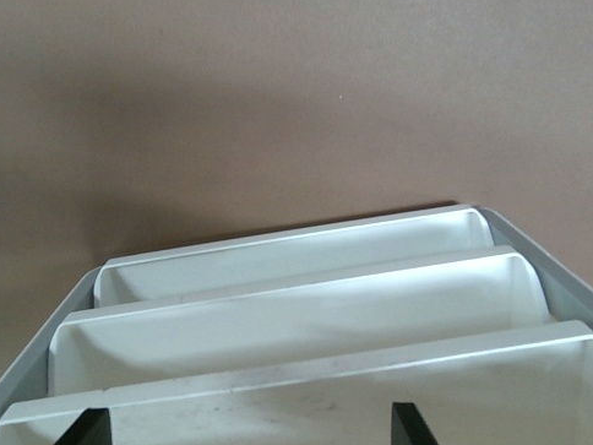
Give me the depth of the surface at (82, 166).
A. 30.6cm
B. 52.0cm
A
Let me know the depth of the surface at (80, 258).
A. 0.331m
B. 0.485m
A
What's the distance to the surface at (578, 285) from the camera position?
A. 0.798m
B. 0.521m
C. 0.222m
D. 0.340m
C
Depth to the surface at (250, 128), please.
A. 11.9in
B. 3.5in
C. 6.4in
A
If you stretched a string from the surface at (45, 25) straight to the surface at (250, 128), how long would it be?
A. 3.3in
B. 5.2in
B
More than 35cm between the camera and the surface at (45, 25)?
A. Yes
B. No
B
